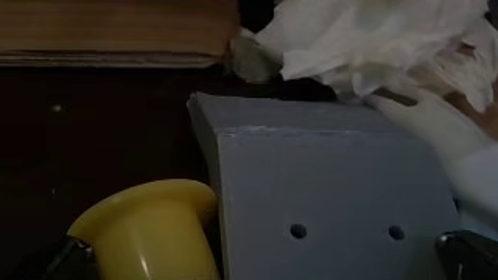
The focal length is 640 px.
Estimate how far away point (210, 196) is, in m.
0.122
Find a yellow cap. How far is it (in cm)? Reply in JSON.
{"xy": [150, 252], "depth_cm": 11.0}
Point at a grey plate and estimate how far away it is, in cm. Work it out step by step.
Pixel: (327, 237)
Edges: (222, 244), (456, 209)
Size in pixels = sqrt((456 - 222)**2 + (244 - 209)**2) = 237 px
True size ~ 4.5 cm
Depth = focal length * true size / size in pixels = 640 * 4.5 / 237 = 12.2 cm
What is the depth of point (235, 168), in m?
0.125
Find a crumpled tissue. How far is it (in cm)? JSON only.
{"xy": [383, 19], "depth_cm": 16.1}
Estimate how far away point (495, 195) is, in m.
0.126
